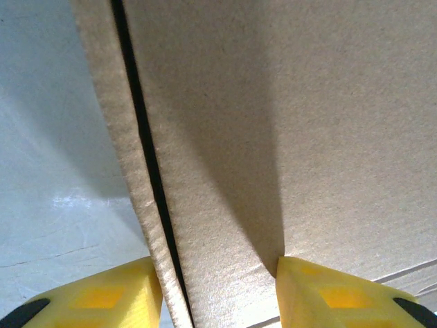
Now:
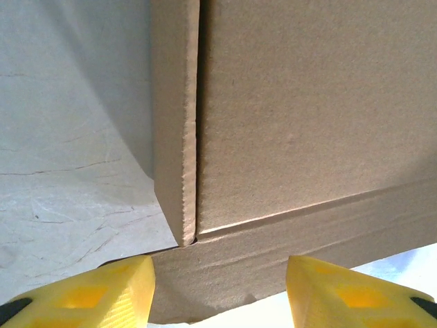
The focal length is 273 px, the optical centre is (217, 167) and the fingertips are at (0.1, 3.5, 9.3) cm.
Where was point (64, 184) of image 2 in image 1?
[45, 270]
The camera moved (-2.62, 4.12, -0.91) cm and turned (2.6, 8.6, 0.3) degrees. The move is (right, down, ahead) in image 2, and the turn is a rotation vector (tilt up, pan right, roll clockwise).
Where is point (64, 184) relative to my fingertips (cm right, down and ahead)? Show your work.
Same point in image 1: (45, 270)
Lens distortion: small
Corrected for the turn = (45, 270) rotated by (-2.6, -8.6, -0.3) degrees = (-23, 299)
Shift in y = 299 - 184 = 115 px
Pixels from centre = 299 - 167 = 132 px
Depth = (focal length * move down - pixels from centre * move ahead) / shift = (273 * 4.12 - 132 * (-0.91)) / 115 = (1124.76 - (-120.12)) / 115 = 1244.88 / 115 = 10.8 cm
Right of the camera = (x - centre x) * depth / focal length = (64 - 217) * 10.8 / 273 = -6.1 cm
Down from the camera = (y - centre y) * depth / focal length = (184 - 167) * 10.8 / 273 = 0.7 cm
Offset = (right, down, depth) - fingertips = (-6.1, 0.7, 10.8) - (0.1, 3.5, 9.3) = (-6.2, -2.8, 1.5) cm
Would closing now pinch that exact spot? no
